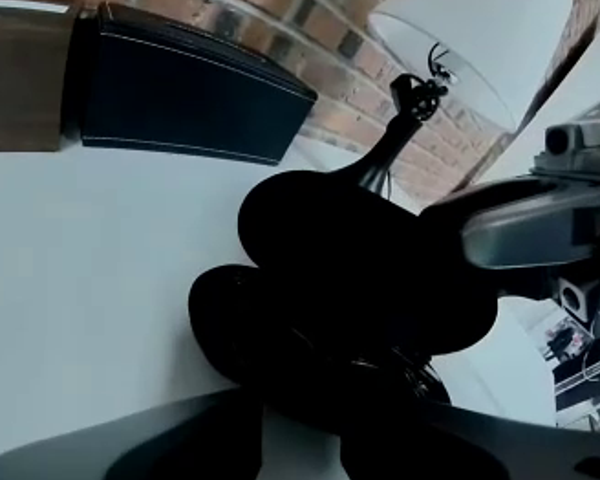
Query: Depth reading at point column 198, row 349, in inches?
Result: Approximately 5.2 in.
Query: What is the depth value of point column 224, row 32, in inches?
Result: Approximately 11.2 in.
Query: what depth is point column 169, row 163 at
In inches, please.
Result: Approximately 8.9 in.
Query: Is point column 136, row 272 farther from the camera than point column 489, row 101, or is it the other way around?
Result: Point column 489, row 101.
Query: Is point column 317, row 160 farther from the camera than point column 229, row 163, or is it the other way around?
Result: Point column 317, row 160.
